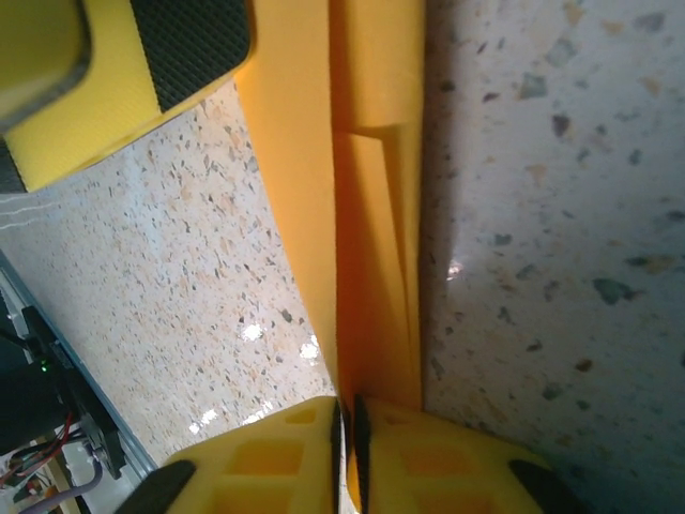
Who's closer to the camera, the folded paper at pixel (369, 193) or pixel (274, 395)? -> The folded paper at pixel (369, 193).
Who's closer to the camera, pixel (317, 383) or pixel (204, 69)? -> Pixel (204, 69).
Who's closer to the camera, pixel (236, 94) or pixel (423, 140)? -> Pixel (423, 140).
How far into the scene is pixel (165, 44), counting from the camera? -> 71 millimetres.
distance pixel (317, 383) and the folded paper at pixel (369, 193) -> It comes to 55 millimetres.
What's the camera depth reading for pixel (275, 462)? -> Its depth is about 69 millimetres.
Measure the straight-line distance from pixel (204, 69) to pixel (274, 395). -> Straight line: 88 millimetres.
